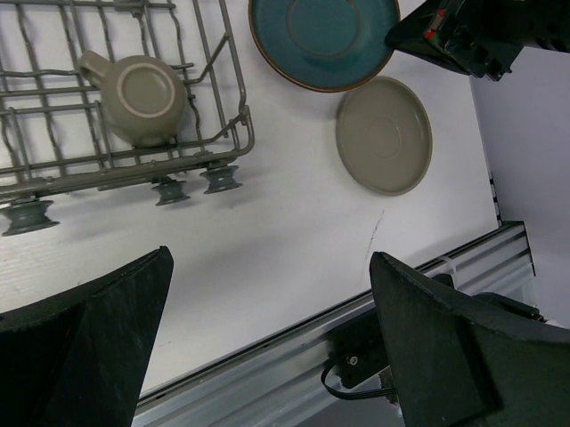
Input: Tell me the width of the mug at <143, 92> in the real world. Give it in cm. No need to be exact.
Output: 6
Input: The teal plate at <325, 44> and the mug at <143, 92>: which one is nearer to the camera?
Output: mug
